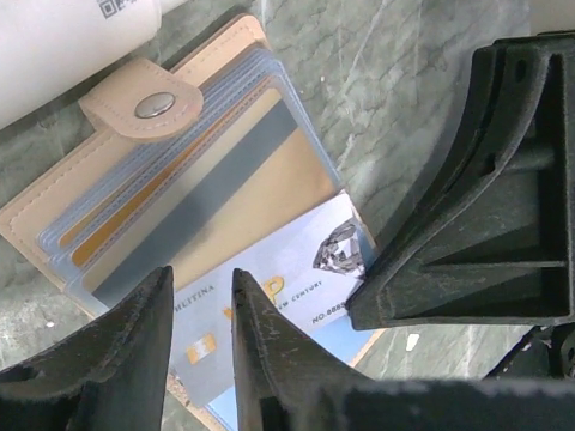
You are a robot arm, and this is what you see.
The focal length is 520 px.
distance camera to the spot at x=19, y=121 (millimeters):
138
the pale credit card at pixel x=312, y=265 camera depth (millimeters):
201
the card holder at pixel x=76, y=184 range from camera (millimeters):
143
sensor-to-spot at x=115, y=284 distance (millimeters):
152
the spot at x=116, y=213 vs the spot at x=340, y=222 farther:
spot at x=340, y=222
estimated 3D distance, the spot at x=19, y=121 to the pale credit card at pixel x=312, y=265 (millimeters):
115
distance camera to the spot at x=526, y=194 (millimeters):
199
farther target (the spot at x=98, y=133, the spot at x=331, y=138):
spot at x=331, y=138
